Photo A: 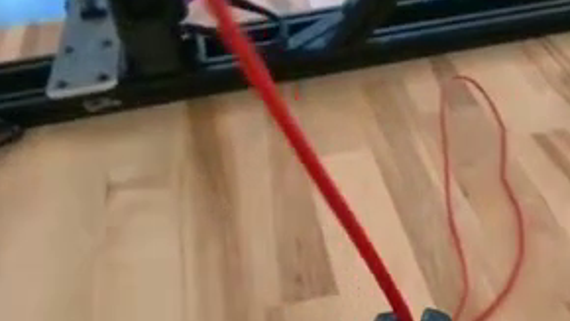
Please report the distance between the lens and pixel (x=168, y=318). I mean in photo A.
34.4 cm
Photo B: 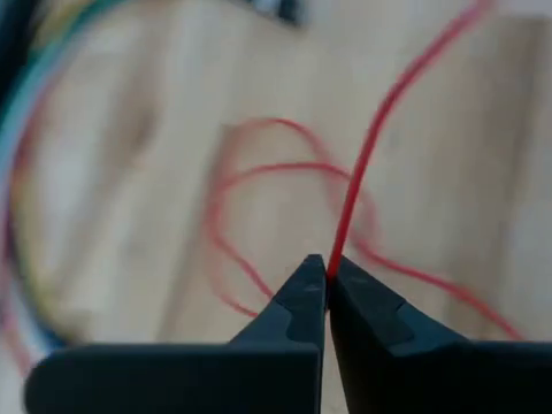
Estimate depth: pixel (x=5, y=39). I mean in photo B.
28.9 cm
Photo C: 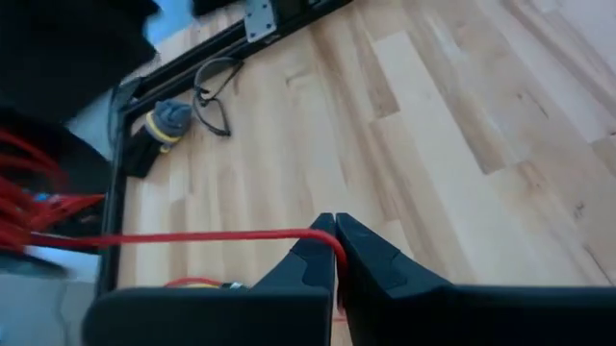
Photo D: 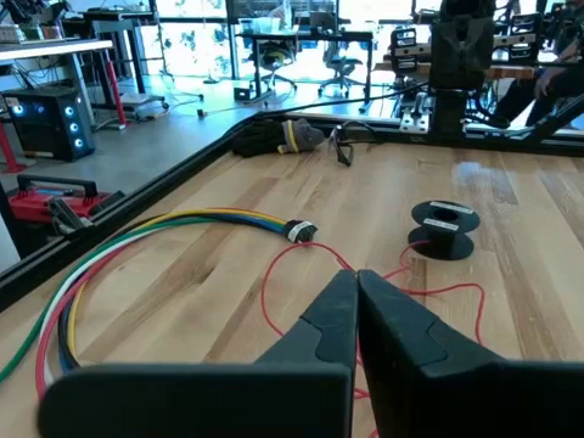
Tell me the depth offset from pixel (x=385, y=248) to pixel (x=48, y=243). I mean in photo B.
7.8 cm
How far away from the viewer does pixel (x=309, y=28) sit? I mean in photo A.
51.9 cm
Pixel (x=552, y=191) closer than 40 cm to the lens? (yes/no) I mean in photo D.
no
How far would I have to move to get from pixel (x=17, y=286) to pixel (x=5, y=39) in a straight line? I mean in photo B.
18.6 cm
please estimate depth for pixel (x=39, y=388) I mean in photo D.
26.4 cm
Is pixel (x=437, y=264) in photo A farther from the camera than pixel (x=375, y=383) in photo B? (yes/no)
yes
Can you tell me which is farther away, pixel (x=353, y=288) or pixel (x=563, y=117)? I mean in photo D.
pixel (x=563, y=117)
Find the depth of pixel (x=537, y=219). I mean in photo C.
27.3 cm
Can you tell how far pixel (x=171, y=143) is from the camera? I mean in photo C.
50.8 cm
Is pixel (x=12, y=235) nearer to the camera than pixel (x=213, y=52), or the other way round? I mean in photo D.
pixel (x=12, y=235)
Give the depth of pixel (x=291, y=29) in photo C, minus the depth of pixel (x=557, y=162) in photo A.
10.9 cm
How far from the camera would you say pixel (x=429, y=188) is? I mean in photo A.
39.6 cm
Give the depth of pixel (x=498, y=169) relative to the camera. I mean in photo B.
15.6 cm
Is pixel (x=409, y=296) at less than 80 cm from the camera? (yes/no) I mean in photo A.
yes
